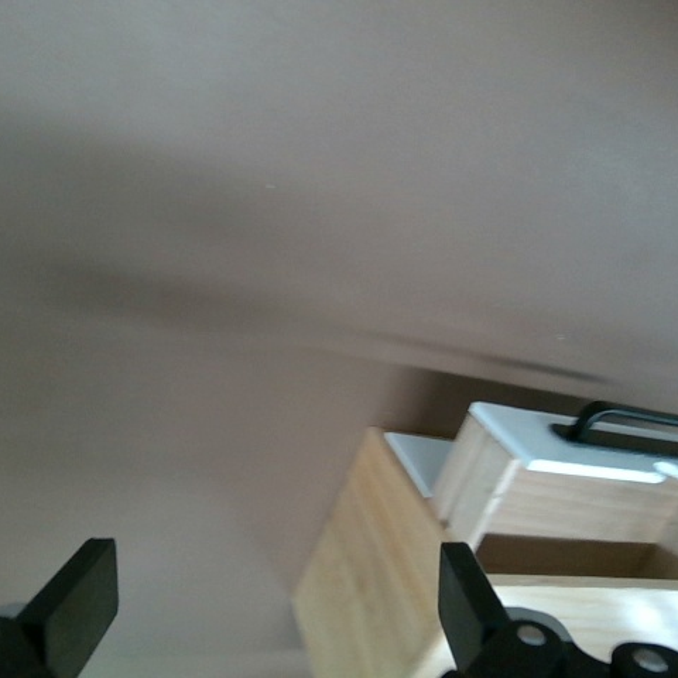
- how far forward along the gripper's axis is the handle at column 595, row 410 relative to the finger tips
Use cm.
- 27.2 cm.
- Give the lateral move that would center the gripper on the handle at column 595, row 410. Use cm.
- I'd say 23.4 cm right.
